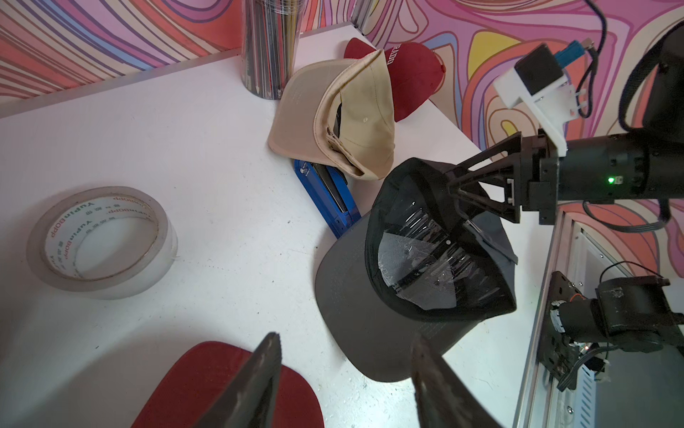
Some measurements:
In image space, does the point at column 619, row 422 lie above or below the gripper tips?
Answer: In the image, the point at column 619, row 422 is below the gripper tips.
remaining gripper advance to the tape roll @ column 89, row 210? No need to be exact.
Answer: 15 cm more.
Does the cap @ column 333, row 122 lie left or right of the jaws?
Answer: The cap @ column 333, row 122? left.
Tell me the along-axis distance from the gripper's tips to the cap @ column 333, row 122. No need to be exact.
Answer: Looks like 34 cm.
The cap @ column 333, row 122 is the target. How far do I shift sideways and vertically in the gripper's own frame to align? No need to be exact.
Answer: It's 2 cm left and 3 cm up.
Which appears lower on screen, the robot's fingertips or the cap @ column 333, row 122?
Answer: In the image, the robot's fingertips appear lower than the cap @ column 333, row 122.
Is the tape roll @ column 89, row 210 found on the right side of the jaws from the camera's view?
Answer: No
